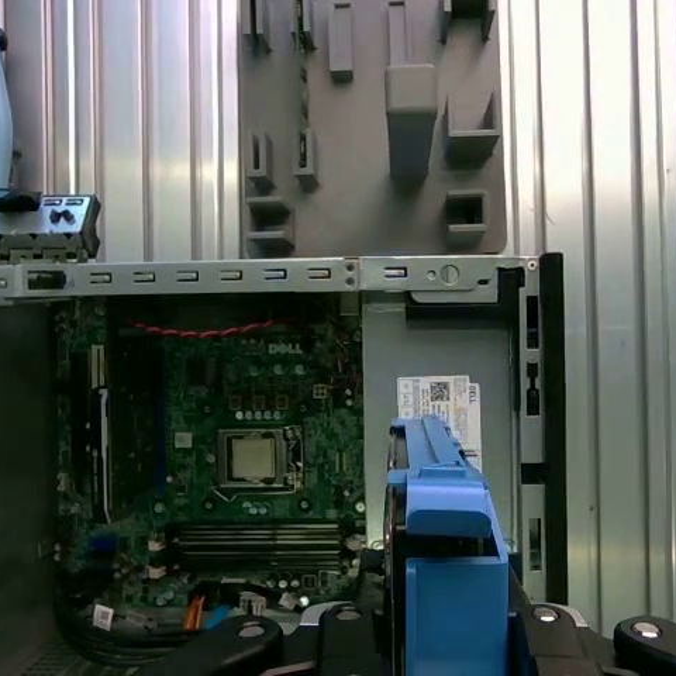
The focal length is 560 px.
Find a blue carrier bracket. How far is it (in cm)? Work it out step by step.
Pixel: (455, 556)
Edge pixels: (406, 550), (503, 543)
Size in the image = √((503 − 406)² + (550 − 543)²) = 97 px
True size ≈ 1.9 cm
Distance = focal length × true size / size in the image = 560 × 1.9 / 97 = 11.0 cm
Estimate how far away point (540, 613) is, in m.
0.109
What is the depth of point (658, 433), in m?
0.446
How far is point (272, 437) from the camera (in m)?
0.426
